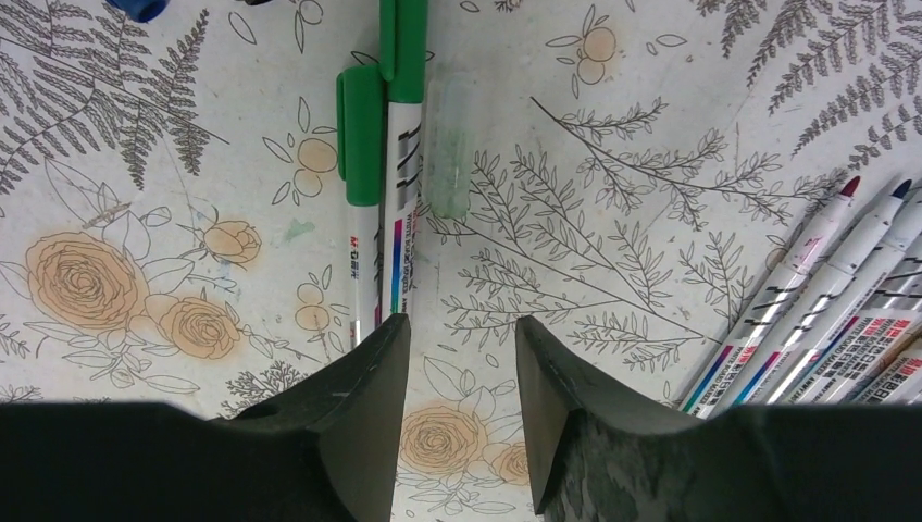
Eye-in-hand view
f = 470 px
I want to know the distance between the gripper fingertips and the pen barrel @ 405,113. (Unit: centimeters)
6.6

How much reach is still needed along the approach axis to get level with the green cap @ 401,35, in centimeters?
5.0

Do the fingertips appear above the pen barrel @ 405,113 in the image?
no

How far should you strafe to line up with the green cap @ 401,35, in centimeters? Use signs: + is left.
1.7

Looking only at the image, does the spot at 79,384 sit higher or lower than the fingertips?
lower

